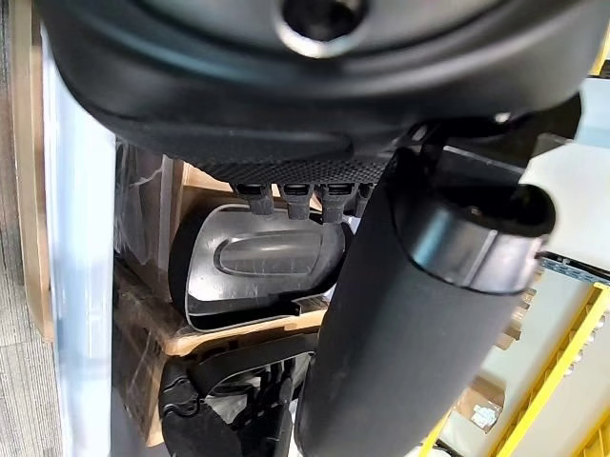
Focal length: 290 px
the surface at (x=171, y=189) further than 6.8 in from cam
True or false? true
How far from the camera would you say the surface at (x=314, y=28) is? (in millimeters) I'd say 41 mm.
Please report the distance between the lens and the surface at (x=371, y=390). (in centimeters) Its depth is about 6.5 cm.
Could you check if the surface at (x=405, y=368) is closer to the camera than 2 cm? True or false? false
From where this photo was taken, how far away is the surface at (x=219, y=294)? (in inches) 13.0 in, roughly.
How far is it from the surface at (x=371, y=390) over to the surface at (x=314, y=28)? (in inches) 2.8 in
